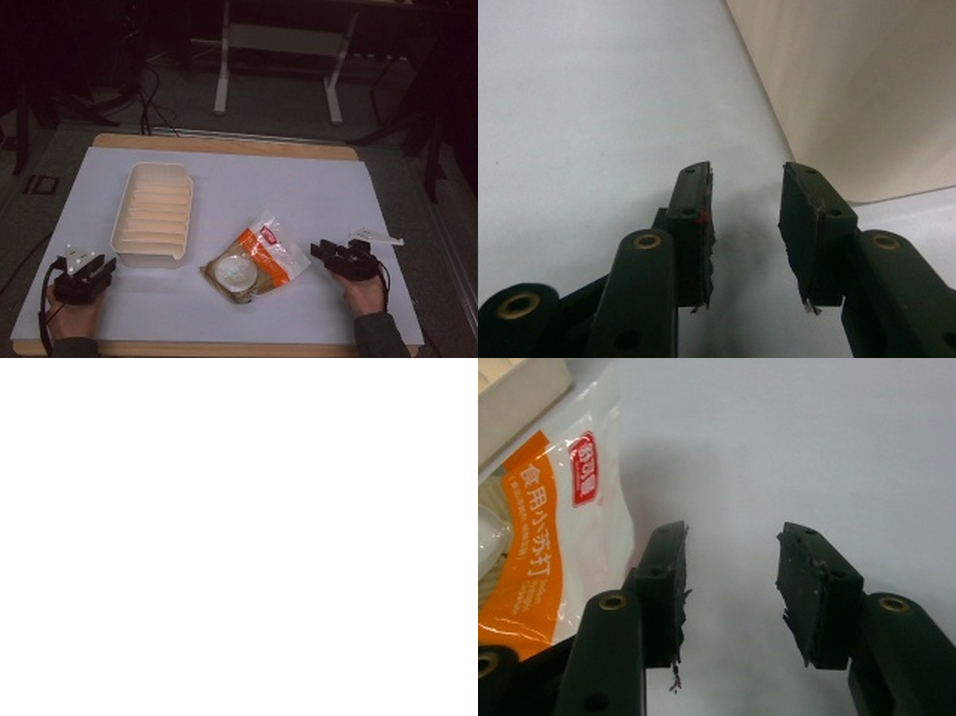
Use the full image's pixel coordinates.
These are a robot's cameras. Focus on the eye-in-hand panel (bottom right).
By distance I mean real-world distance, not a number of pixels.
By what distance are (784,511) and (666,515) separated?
0.069 metres

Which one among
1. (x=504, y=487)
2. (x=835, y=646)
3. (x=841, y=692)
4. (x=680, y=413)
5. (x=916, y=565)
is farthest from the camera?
(x=680, y=413)

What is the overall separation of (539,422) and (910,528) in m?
0.335

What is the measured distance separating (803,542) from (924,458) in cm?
12.7

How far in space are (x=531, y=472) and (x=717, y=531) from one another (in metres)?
0.121

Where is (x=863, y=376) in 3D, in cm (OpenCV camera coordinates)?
(9.9, -10.9, 22.7)

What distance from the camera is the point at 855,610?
74mm

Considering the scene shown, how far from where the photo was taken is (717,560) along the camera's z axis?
0.170m

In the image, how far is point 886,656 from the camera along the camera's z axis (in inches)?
2.33

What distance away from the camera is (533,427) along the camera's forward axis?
1.048 feet

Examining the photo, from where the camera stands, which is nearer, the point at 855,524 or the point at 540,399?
the point at 855,524

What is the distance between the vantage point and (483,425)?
11.06 inches

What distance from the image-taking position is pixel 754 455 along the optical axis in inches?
8.18

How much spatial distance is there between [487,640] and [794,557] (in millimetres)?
143

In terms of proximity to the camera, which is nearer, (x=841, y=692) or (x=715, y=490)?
(x=841, y=692)

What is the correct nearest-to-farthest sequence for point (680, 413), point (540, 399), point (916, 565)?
point (916, 565), point (680, 413), point (540, 399)

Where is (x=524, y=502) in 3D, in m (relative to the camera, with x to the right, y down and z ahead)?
(-0.117, -0.021, 0.194)

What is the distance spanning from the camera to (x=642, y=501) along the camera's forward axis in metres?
0.211

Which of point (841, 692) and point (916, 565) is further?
point (916, 565)

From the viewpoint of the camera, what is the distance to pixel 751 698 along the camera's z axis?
0.128 meters

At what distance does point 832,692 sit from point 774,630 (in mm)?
31

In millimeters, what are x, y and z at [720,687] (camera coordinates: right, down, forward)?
(1, 61, 133)

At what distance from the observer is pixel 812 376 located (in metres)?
0.242
